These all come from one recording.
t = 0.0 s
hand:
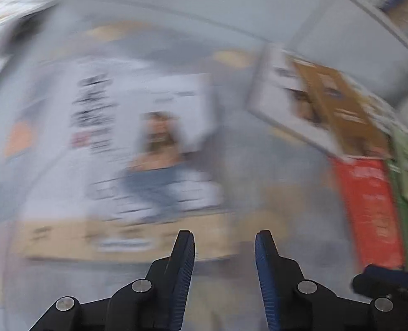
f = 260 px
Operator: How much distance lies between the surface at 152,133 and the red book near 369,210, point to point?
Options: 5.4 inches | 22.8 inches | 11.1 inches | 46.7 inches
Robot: 11.1 inches
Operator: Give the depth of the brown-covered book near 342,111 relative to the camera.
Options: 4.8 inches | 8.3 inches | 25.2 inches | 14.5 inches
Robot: 14.5 inches
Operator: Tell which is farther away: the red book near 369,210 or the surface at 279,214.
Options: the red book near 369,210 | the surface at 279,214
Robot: the red book near 369,210
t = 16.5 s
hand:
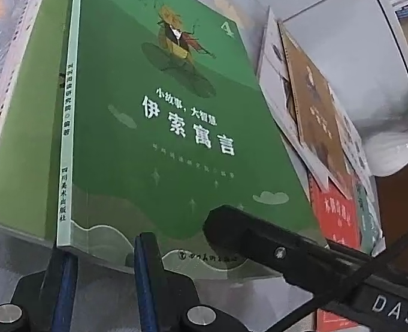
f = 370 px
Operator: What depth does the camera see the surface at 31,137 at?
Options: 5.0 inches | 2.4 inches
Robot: 5.0 inches
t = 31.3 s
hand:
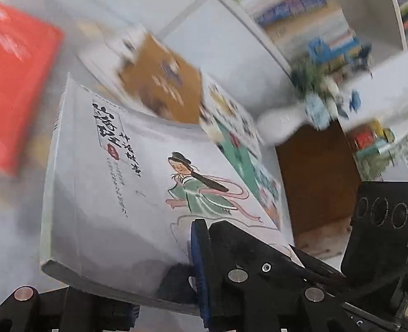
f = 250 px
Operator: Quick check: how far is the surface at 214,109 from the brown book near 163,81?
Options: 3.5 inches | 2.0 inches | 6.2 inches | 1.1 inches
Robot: 6.2 inches
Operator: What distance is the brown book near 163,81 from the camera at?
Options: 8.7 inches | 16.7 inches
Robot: 16.7 inches
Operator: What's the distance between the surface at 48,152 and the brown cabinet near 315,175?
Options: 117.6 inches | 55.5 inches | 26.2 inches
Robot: 26.2 inches
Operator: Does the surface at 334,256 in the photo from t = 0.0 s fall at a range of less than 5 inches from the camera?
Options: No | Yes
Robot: No
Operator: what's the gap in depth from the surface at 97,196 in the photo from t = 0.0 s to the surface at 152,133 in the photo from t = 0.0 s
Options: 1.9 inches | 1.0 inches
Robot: 1.9 inches
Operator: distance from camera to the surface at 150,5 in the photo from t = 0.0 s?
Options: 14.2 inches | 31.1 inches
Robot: 14.2 inches
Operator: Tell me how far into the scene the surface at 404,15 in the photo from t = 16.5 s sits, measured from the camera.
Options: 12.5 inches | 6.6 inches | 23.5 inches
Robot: 23.5 inches
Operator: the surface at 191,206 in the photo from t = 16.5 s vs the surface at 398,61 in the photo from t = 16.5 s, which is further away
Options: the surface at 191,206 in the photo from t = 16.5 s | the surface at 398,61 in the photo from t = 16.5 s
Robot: the surface at 398,61 in the photo from t = 16.5 s
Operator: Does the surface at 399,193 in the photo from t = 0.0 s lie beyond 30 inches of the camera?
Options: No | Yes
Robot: No
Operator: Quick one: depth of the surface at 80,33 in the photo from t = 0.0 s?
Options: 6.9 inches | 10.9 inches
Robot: 10.9 inches
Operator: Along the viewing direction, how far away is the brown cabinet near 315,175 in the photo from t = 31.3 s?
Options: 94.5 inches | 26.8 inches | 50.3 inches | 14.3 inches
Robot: 26.8 inches
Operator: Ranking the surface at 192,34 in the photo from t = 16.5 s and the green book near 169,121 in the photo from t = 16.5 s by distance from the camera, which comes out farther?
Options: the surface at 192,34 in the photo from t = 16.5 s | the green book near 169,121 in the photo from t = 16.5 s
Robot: the surface at 192,34 in the photo from t = 16.5 s
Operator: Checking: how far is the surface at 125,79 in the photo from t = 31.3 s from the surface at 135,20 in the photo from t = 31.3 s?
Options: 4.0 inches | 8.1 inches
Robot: 8.1 inches
